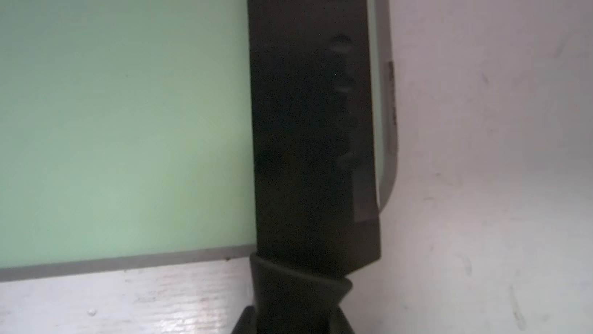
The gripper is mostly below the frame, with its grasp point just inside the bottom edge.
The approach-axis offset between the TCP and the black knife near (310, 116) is 2 centimeters.
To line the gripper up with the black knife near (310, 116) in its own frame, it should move 1 centimeter right and 7 centimeters up.
